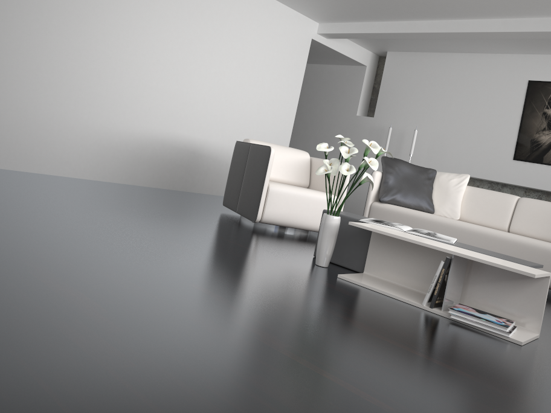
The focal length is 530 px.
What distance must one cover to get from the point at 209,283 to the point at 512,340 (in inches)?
53.3

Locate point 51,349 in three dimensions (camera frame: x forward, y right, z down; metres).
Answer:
(1.35, -0.55, 0.35)

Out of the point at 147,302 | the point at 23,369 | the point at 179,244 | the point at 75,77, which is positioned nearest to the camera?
the point at 23,369

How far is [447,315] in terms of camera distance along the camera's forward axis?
8.67ft

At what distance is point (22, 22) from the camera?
4.28m

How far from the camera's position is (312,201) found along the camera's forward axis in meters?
4.33

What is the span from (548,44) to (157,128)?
4507mm

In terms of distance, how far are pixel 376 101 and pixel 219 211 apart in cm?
426

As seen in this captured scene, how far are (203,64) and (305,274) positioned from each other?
3557mm

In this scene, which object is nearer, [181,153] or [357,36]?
[181,153]

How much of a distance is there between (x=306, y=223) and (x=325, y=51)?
406cm

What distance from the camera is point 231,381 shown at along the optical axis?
1.41 metres

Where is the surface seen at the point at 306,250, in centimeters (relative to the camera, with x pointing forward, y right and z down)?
(374, 21, 30)

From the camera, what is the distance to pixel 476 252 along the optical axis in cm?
289

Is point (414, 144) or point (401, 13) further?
point (414, 144)

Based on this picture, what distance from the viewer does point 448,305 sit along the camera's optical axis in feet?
8.97

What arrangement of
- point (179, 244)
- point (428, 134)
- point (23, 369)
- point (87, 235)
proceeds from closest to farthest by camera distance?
1. point (23, 369)
2. point (87, 235)
3. point (179, 244)
4. point (428, 134)

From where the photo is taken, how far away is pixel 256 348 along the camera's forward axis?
5.51 ft

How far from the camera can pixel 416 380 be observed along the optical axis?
1.72 metres

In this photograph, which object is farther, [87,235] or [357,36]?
[357,36]

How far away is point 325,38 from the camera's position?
7176mm

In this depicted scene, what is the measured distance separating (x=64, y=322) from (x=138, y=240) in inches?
52.1

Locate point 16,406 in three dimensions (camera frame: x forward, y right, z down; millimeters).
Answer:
(1076, -500, 383)
